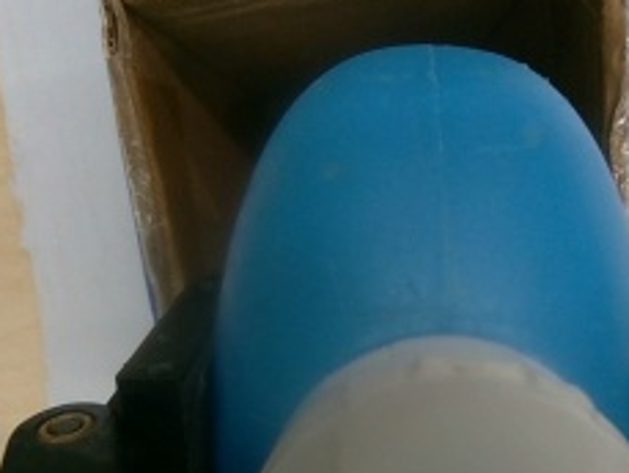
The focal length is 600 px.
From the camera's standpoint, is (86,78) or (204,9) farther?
(86,78)

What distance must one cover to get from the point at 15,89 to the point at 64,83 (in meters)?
0.026

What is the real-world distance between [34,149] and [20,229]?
0.045 meters

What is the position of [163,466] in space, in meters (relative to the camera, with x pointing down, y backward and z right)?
(0.028, -0.071, -0.018)

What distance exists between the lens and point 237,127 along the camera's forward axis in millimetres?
203

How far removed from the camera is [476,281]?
6.3 cm

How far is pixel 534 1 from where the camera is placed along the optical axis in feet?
0.490

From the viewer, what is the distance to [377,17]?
0.150 metres

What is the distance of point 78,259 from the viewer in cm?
30.6

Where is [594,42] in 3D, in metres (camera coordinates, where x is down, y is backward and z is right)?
(-0.039, -0.118, 0.056)

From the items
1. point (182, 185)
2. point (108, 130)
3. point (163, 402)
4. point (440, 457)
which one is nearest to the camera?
point (440, 457)

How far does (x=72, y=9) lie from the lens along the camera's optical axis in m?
0.299

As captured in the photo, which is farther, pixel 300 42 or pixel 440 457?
pixel 300 42

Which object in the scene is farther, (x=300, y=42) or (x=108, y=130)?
(x=108, y=130)

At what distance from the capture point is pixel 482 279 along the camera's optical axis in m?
0.064

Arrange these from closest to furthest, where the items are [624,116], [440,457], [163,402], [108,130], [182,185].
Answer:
1. [440,457]
2. [163,402]
3. [624,116]
4. [182,185]
5. [108,130]

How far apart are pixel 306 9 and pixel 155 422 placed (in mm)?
101

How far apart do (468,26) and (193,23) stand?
0.076 meters

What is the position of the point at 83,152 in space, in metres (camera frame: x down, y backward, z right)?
(-0.040, -0.302, -0.112)

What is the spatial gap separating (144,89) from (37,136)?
20.5 centimetres

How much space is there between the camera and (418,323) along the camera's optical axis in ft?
0.201

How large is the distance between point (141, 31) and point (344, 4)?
45 mm

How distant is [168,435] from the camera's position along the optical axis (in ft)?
0.229
